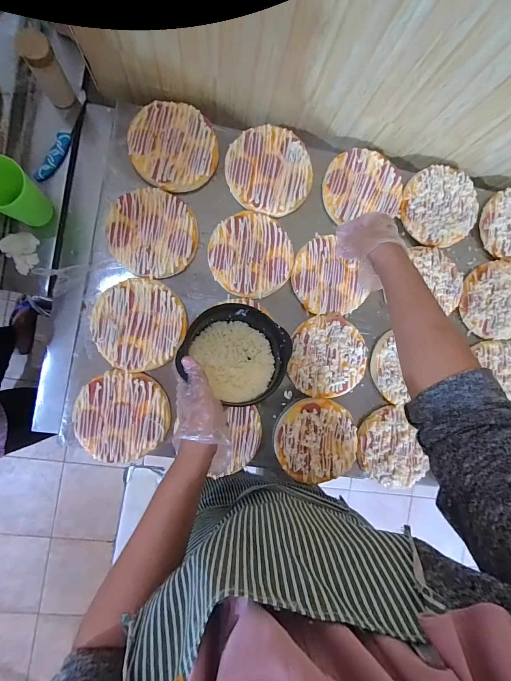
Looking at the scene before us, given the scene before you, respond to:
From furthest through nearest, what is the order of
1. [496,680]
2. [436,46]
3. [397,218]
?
[397,218] > [436,46] > [496,680]

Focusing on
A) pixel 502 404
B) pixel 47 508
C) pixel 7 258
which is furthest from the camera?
pixel 47 508

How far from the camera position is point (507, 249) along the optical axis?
0.616 m

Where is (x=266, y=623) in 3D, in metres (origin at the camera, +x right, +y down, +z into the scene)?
(0.006, 0.165, 0.184)

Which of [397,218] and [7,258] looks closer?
[7,258]

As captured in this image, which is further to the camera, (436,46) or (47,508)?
(47,508)

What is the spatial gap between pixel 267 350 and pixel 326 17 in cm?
43.2

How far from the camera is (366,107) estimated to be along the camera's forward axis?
521 mm

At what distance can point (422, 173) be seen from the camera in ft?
1.940

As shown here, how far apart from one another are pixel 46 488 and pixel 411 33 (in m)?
1.657

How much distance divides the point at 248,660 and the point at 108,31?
0.714 meters

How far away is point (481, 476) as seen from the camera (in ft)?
0.901

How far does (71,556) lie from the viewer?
1298 mm

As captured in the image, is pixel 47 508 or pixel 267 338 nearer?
pixel 267 338

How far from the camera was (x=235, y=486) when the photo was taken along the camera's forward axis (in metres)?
0.641

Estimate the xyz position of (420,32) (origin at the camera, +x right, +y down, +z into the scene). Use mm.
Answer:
(205, -381, 391)

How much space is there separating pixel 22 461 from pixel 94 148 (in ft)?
3.956

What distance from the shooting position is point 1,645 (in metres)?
1.313

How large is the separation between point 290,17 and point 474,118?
33.3cm

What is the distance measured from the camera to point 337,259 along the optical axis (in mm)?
579

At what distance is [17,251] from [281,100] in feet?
1.683

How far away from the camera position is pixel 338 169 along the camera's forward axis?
570 millimetres

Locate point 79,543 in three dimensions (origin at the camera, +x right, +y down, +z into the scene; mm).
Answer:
(-735, 846, 1318)
